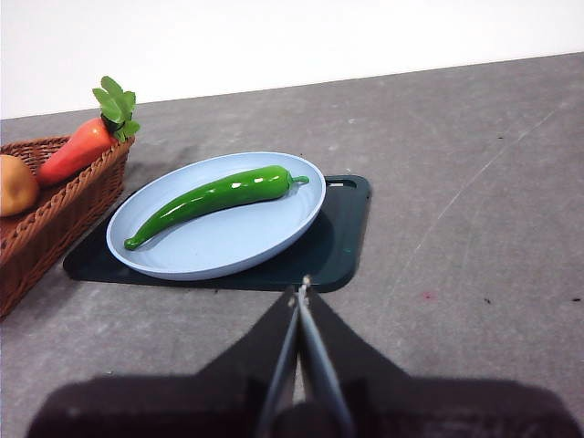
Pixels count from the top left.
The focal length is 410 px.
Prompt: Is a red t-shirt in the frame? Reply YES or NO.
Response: NO

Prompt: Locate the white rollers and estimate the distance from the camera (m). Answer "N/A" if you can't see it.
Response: N/A

